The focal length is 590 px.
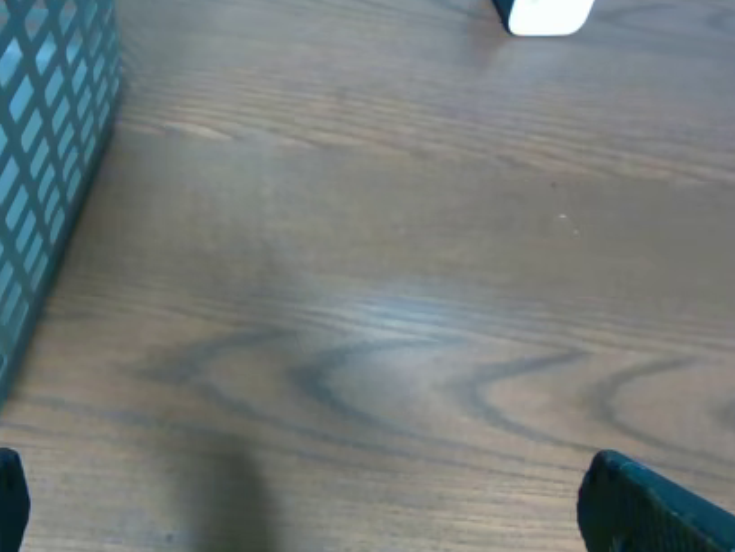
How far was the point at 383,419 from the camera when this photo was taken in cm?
40.1

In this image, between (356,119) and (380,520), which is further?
(356,119)

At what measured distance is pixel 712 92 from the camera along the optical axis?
0.655m

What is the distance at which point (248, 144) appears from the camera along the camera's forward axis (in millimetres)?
501

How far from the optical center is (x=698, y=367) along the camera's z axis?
473 millimetres

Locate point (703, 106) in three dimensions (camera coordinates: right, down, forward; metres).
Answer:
(0.342, -0.174, 0.639)

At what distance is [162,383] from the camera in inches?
15.00

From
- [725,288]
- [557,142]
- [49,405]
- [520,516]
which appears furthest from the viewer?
[557,142]

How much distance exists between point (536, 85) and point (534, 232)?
0.188 meters

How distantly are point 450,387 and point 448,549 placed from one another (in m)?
0.106

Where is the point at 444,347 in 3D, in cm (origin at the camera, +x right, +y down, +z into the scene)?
(5.5, 5.3, 43.9)

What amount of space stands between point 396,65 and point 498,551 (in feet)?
1.445

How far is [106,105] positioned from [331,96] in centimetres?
20.7

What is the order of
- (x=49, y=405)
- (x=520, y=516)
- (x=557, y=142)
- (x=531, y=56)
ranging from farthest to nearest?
(x=531, y=56)
(x=557, y=142)
(x=520, y=516)
(x=49, y=405)

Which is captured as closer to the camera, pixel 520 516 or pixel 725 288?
pixel 520 516

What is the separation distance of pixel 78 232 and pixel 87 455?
0.171 metres

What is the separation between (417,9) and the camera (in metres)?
0.643

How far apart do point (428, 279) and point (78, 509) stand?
0.292 meters

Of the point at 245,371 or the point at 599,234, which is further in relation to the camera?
the point at 599,234

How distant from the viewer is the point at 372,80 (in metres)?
0.571

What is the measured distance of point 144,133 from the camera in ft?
1.594

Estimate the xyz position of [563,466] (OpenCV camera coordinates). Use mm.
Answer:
(130, 129, 410)

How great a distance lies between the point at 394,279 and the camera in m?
0.460
